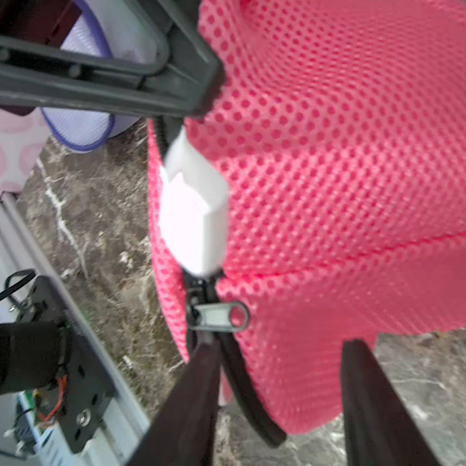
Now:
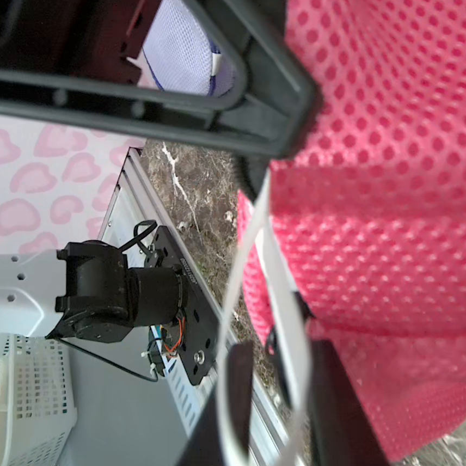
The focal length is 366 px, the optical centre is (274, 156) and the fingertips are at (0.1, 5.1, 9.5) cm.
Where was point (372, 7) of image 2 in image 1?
[254, 30]
